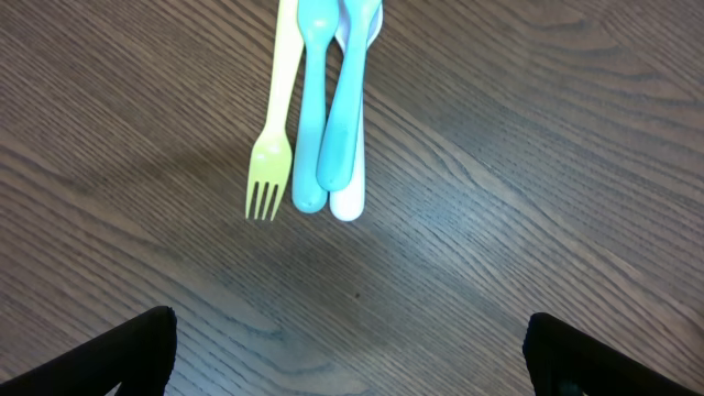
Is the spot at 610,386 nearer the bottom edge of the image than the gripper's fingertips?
Yes.
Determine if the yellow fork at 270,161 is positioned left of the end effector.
Yes.
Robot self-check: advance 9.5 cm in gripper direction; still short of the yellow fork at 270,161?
Yes.
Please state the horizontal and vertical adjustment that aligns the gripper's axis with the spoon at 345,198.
0.4 cm to the left, 2.5 cm down.
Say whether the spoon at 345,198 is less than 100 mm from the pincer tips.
No.
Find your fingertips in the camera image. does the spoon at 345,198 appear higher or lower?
Higher.
